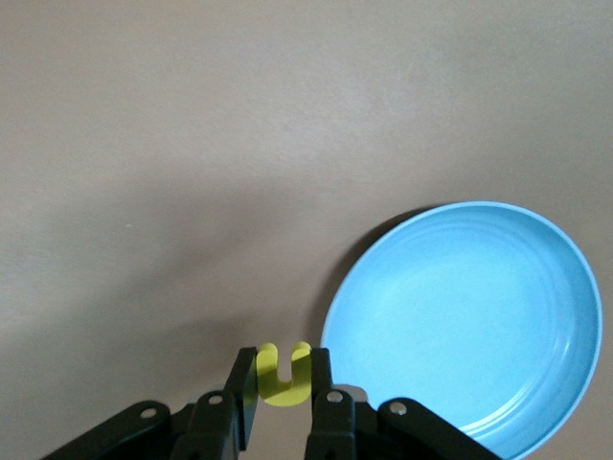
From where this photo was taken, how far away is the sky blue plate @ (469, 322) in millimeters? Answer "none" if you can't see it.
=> 266 millimetres
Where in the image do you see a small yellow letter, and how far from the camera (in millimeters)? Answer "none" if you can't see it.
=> (284, 394), 153 millimetres
